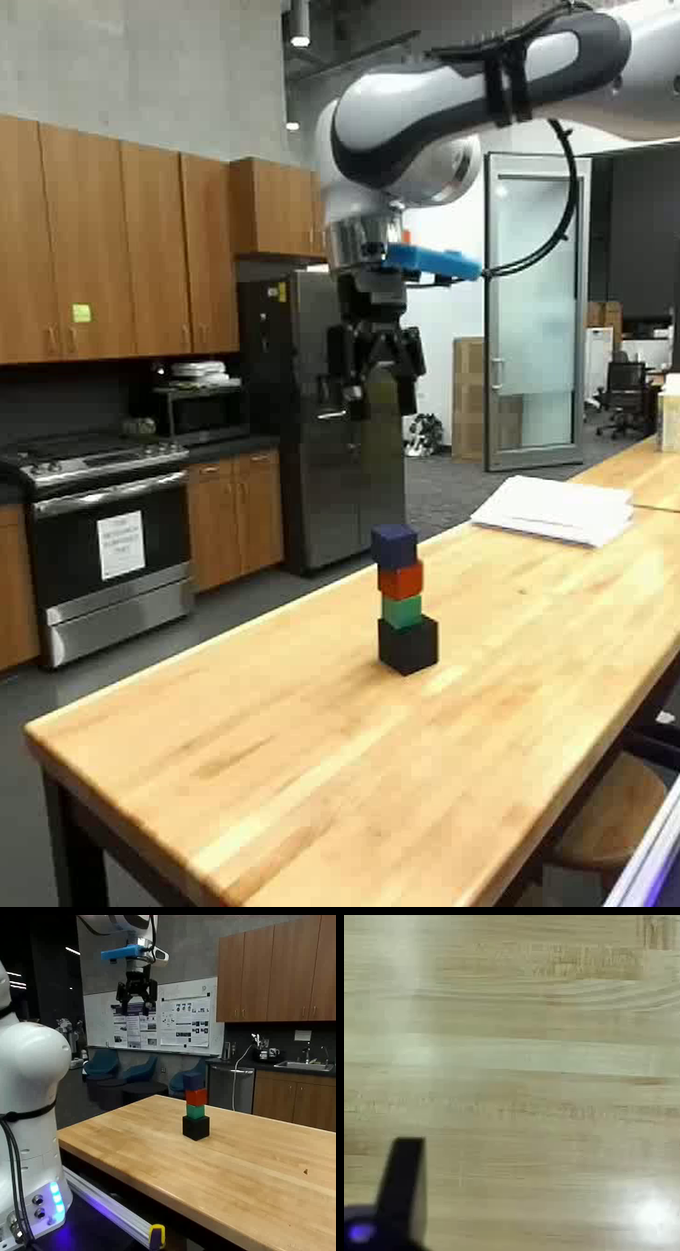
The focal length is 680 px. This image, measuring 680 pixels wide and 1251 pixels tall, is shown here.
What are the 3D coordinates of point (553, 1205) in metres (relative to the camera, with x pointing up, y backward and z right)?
(-0.106, -0.586, 0.036)

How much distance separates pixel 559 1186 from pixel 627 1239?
0.257 ft

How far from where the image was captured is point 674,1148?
0.587 meters

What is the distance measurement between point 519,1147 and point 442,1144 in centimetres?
6.5

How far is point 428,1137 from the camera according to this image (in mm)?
566

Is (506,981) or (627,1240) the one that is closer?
(506,981)

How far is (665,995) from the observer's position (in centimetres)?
56.3

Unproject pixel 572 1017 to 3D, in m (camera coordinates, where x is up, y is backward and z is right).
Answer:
(0.054, -0.559, 0.050)

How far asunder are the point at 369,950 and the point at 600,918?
0.187 meters

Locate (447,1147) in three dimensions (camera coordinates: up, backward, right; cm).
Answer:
(-5.5, -56.9, -5.5)

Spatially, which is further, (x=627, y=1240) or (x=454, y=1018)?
(x=627, y=1240)

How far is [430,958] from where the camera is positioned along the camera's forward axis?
0.540 m

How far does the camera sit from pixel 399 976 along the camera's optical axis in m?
0.541

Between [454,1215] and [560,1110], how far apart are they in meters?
0.129

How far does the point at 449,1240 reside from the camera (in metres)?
0.583

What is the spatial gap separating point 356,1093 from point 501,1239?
179 millimetres

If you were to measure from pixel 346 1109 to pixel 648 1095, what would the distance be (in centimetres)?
25.4

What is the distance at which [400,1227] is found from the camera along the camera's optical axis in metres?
0.120

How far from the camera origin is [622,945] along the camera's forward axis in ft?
1.811

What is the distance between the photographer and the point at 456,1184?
0.575 m
